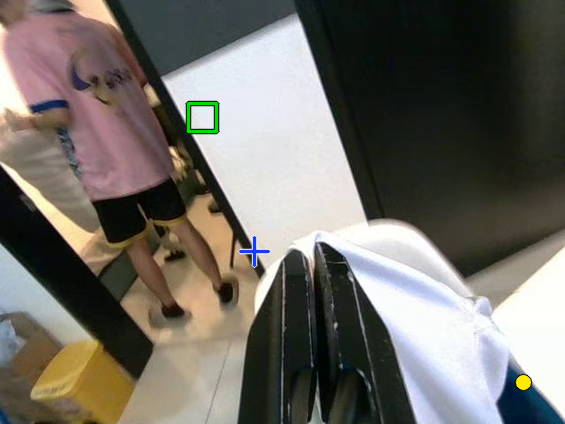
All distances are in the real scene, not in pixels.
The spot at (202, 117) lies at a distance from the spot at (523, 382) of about 78.5 cm.
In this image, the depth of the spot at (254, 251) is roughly 99.6 cm.
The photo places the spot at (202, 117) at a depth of 86.5 cm.
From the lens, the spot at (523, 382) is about 31.7 cm away.
